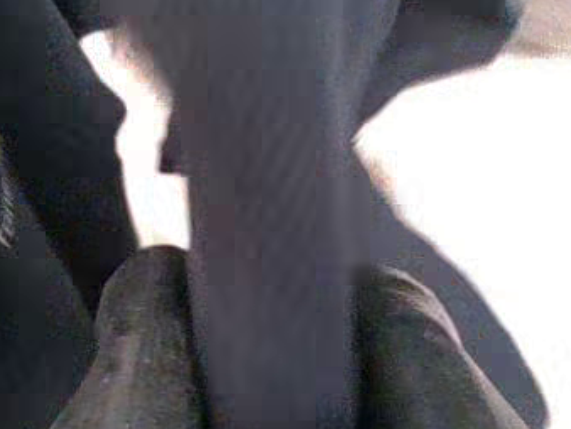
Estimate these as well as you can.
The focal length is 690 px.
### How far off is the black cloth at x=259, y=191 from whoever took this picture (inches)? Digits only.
2.4

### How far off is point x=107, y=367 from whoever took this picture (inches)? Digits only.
2.5

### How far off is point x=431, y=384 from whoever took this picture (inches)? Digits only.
2.5

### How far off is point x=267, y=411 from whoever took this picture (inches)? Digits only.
2.5

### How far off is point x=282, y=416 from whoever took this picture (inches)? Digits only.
2.5

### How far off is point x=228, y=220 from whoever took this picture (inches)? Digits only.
2.4

